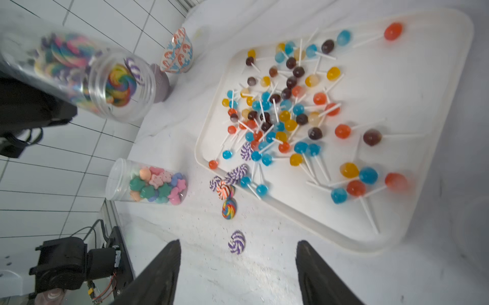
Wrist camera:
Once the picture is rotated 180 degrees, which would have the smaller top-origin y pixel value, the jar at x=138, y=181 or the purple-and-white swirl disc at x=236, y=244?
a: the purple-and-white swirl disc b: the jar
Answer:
a
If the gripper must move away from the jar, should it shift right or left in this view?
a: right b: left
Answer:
a
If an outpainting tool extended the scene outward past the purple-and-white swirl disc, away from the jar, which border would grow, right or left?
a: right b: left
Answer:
a
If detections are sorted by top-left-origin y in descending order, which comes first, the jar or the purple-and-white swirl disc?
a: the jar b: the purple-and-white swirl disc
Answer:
b
